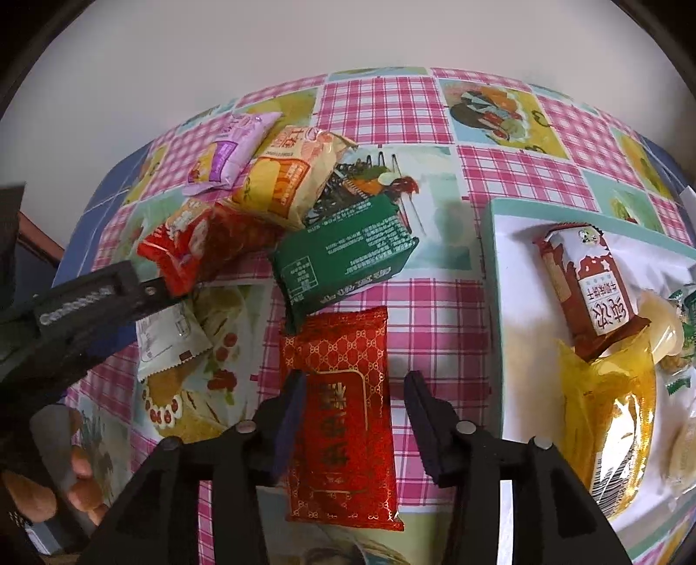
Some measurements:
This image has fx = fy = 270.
[INFO] estimated depth of point (308, 292): 126 mm.
[INFO] closer to viewer the tray at (494, 261) vs point (280, 193): The tray at (494, 261).
[INFO] the red foil packet at (344, 417)–the tray at (494, 261) distance: 99 mm.
[INFO] closer to camera (point (503, 178) vs the red foil packet at (344, 417)): The red foil packet at (344, 417).
